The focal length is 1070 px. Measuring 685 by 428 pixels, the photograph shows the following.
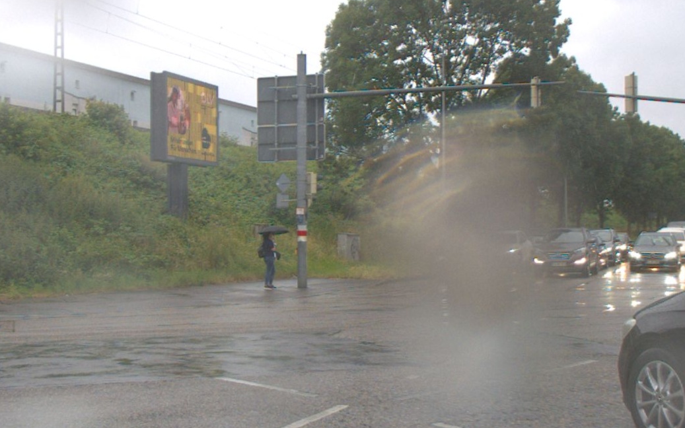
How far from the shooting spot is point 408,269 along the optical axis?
131 feet

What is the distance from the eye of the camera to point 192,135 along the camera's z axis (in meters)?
36.3

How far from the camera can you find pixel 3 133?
3261 cm

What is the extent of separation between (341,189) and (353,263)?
12.3 meters

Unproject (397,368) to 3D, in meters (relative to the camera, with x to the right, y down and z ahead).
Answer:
(0.53, 1.44, 10.47)

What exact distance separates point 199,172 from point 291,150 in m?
13.7

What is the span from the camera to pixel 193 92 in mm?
36507

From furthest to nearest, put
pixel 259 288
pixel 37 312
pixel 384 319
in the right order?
1. pixel 259 288
2. pixel 37 312
3. pixel 384 319

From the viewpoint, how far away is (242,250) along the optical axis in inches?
1353

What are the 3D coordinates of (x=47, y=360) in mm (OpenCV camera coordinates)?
(-3309, 1560, 11833)

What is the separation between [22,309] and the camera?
75.8ft

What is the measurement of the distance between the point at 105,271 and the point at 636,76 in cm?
1751

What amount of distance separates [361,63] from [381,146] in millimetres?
4777

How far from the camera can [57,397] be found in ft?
29.7

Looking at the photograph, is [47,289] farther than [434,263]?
No

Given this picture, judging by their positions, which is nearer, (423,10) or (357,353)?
(357,353)

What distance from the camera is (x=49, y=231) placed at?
2890cm

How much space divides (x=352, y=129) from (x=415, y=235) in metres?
9.14

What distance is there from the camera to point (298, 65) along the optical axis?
3050cm

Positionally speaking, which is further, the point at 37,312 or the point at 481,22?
the point at 481,22

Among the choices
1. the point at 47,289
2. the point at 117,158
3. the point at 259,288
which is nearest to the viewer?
the point at 47,289

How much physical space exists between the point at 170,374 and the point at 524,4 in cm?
3824

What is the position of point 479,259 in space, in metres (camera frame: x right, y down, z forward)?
(4.64, 1.49, 36.54)
